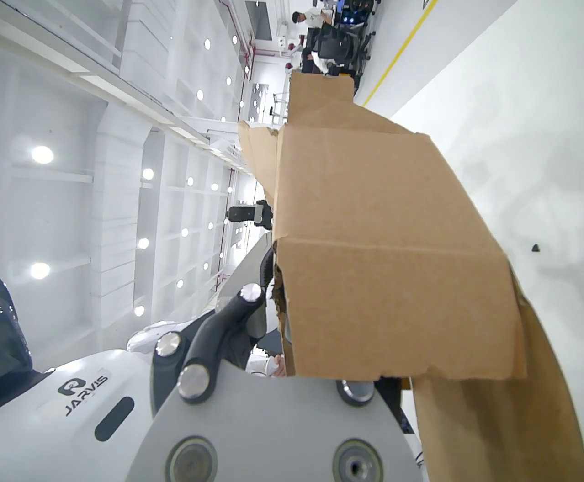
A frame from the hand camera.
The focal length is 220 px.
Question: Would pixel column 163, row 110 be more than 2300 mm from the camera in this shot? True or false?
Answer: True.

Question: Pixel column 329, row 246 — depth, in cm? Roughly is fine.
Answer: Around 7 cm.

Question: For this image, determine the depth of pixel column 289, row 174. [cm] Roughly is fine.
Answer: Around 9 cm.

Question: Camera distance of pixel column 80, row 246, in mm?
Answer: Around 3727 mm.

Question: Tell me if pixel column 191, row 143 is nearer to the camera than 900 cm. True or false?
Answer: True.

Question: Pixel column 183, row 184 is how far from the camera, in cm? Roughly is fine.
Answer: Around 537 cm.

